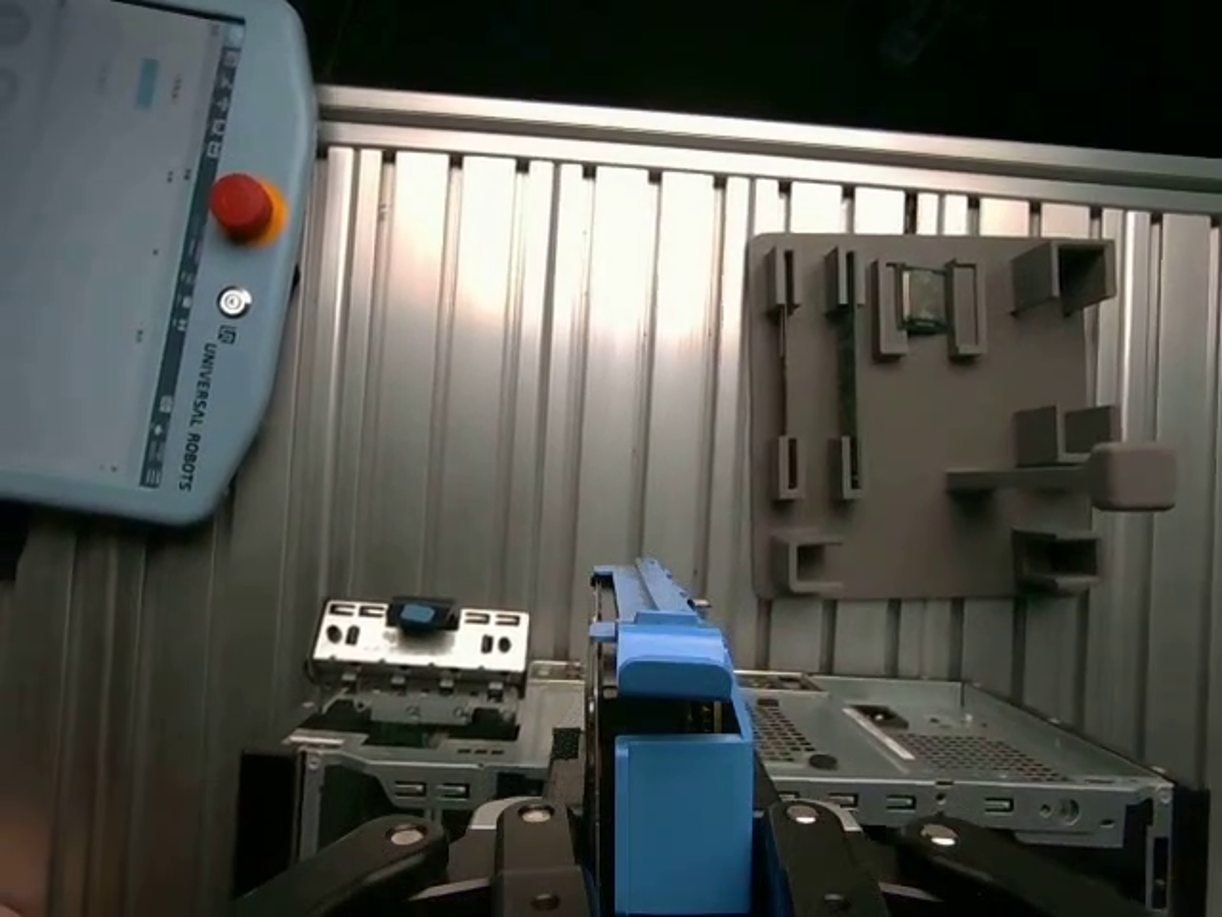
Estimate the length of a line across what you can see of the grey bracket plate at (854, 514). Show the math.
Physical span ~ 21.6 cm
Edge pixels: (930, 239), (930, 597)
Span in the image = 597 - 239 = 358 px
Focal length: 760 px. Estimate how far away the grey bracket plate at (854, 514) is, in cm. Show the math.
Depth = focal length * physical span / span in the image = 760 * 21.6 / 358 = 45.9 cm
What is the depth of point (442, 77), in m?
1.290
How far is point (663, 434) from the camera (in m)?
0.451
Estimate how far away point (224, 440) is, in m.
0.403
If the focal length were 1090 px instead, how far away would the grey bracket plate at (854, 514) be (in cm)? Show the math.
Depth = focal length * physical span / span in the image = 1090 * 21.6 / 358 = 65.8 cm
